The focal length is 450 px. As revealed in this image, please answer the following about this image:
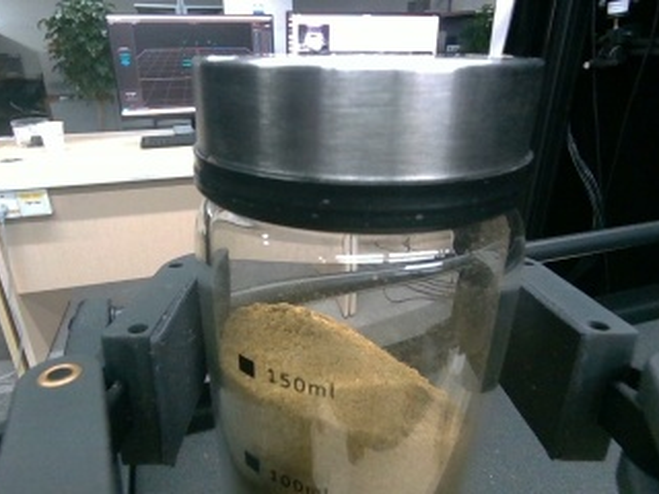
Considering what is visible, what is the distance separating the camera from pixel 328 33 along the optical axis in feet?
4.79

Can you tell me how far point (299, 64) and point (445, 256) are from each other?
0.04 meters

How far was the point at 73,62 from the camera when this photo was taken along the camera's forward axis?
3.02m

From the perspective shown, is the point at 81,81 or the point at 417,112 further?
the point at 81,81

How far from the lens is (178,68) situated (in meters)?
1.48

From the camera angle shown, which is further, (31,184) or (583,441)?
(31,184)

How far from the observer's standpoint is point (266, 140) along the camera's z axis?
6.6 cm

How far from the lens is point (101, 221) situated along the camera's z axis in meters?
1.28

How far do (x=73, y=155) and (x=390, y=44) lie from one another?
1.08 metres

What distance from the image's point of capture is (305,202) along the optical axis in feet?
0.22

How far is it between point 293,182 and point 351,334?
2.6 cm

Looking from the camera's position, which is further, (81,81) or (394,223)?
(81,81)

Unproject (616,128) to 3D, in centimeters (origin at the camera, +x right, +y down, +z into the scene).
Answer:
(70.1, -29.0, 111.6)

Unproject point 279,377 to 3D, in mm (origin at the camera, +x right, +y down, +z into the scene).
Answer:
(-9, 22, 74)

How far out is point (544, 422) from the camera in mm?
83

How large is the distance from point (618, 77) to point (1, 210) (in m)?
1.60

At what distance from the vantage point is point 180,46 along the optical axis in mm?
1455
